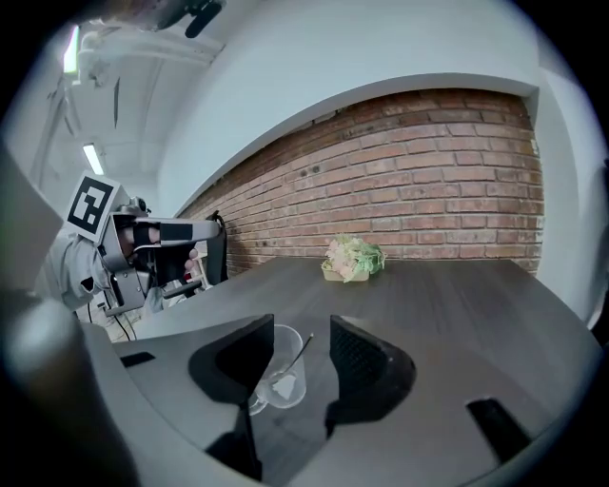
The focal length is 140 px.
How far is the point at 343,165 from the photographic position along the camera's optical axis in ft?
1.845

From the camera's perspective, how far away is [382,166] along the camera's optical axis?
48.5 centimetres

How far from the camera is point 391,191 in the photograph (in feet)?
1.614

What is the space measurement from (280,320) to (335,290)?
0.184m

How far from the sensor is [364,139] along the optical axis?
485 mm

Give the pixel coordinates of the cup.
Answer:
[281,376]

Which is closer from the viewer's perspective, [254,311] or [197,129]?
[254,311]

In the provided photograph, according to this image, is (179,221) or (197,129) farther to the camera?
(197,129)

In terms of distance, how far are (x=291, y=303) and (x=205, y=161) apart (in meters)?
1.265

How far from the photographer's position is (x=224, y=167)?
849 millimetres

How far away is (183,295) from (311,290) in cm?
79.8

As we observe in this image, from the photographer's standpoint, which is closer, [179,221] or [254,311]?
[179,221]

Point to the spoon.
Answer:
(297, 354)

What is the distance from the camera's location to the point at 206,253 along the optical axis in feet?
5.057

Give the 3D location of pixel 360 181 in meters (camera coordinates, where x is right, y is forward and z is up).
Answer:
(0.237, 0.547, 0.269)

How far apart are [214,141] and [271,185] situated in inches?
23.99

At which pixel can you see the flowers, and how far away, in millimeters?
(354,256), 440 millimeters

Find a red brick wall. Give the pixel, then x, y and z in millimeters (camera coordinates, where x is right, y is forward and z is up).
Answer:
(429, 181), at (467, 403, 239)

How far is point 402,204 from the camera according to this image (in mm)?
481

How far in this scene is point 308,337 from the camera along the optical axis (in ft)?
0.863

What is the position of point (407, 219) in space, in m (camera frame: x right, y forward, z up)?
(0.407, 0.484, 0.103)
